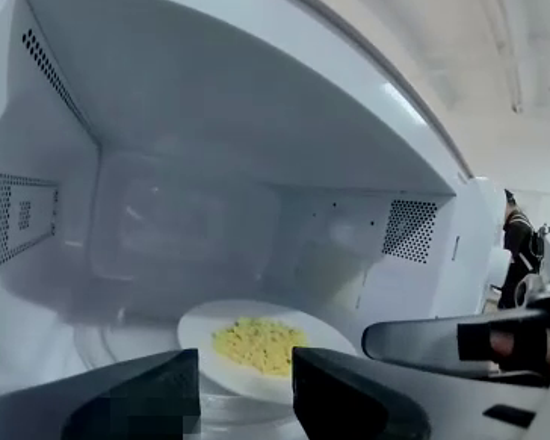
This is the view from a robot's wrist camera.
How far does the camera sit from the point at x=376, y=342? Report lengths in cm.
approximately 12.4 cm
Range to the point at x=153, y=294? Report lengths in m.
approximately 0.250 m
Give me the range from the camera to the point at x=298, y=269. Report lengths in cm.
approximately 32.9 cm
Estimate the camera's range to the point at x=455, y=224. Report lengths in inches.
approximately 7.2 in
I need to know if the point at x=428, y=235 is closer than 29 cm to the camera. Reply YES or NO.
YES
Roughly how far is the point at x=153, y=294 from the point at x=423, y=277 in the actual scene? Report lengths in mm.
approximately 298 mm
